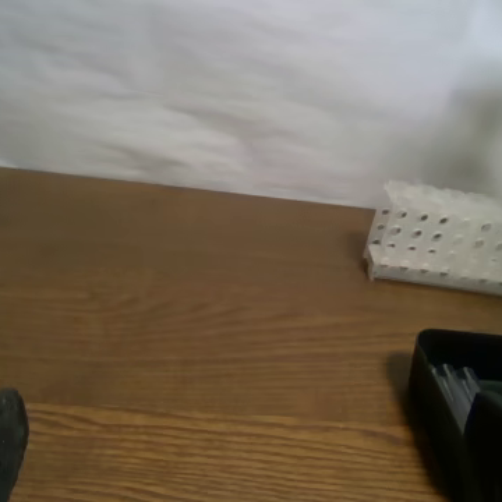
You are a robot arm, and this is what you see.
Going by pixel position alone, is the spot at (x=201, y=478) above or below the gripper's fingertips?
Below
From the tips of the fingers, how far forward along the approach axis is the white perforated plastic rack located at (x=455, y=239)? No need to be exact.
36 cm
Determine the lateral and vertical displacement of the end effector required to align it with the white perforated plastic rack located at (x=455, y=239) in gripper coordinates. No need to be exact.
Right 21 cm; down 12 cm
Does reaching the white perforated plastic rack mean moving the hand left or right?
Right
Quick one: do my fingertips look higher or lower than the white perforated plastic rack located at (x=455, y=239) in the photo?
Lower
